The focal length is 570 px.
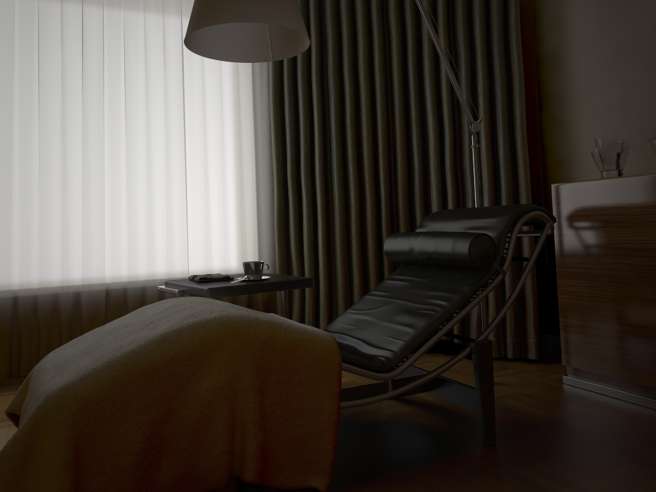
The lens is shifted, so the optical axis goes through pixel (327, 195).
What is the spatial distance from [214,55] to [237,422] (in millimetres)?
1362

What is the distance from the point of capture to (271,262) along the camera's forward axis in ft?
11.6

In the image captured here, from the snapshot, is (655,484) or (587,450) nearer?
(655,484)

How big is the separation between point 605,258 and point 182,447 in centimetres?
179

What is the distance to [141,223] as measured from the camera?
3225 mm

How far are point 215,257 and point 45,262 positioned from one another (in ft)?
3.00

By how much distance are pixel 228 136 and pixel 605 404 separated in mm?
2427

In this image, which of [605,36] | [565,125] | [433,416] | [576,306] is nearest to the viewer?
[433,416]

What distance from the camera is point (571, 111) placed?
9.87ft

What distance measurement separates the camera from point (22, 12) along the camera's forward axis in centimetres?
301

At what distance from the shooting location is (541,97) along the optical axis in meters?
3.19

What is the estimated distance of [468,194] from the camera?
310 centimetres

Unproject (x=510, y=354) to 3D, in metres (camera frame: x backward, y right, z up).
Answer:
(-2.94, 0.95, -0.83)

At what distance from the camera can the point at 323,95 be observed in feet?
11.2

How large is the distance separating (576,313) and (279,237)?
1.72 meters

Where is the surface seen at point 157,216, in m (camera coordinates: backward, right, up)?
(-3.27, -0.99, -0.12)

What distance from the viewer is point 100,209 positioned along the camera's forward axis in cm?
311

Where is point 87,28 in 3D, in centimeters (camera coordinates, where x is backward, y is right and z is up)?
(-315, -134, 93)

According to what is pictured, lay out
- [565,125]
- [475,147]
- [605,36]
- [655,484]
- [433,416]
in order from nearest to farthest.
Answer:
[655,484] < [433,416] < [475,147] < [605,36] < [565,125]

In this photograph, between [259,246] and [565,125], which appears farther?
[259,246]

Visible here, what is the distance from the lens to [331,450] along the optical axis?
1.58 meters

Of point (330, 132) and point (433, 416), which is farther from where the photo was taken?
point (330, 132)

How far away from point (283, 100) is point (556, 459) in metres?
2.48
